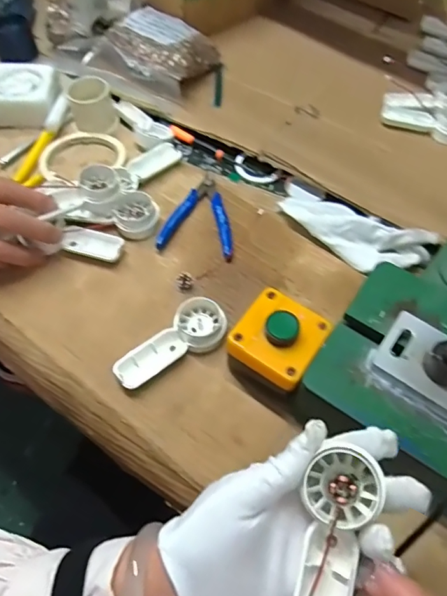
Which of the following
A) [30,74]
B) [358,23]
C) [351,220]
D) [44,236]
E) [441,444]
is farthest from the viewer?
[358,23]

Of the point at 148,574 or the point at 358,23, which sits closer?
the point at 148,574

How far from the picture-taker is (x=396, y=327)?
1.254ft

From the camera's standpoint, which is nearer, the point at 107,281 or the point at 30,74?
the point at 107,281

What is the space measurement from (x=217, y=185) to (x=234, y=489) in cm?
37.1

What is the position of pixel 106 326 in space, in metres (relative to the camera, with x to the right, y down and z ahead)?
(-0.113, 0.027, 0.451)

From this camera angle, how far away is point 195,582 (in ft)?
0.846

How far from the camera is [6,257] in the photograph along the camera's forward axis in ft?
1.501

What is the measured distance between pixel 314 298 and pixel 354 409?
0.147m

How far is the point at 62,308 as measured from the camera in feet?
1.527

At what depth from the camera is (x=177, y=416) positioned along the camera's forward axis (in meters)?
0.405

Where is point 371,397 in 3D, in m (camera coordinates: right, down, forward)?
(0.114, 0.076, 0.360)

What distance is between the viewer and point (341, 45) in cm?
75.8

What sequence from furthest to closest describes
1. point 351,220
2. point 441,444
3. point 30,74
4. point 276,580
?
point 30,74 → point 351,220 → point 441,444 → point 276,580

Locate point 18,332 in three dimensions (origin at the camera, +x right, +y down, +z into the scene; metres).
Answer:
(-0.196, 0.032, 0.445)

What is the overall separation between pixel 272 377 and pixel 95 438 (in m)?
0.178

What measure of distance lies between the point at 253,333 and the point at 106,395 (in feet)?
0.477

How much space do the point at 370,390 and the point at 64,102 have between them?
0.510m

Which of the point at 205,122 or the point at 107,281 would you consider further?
the point at 205,122

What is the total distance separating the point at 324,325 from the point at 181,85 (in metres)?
0.385

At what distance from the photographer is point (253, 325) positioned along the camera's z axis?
15.51 inches

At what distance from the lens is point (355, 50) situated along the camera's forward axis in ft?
2.475

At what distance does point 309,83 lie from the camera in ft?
2.296
